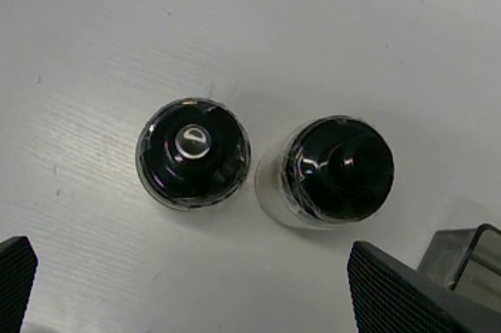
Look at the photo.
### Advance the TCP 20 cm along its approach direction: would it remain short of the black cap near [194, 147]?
No.

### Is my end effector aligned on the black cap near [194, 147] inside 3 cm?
No.

